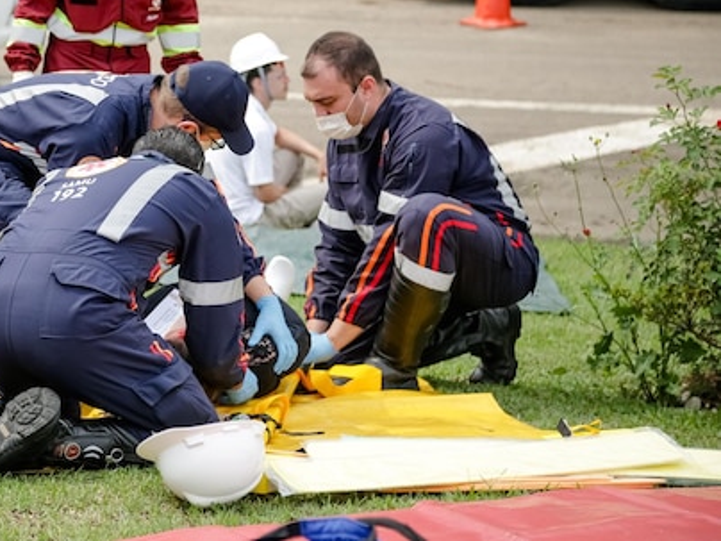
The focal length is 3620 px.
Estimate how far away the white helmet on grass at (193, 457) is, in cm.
919.5
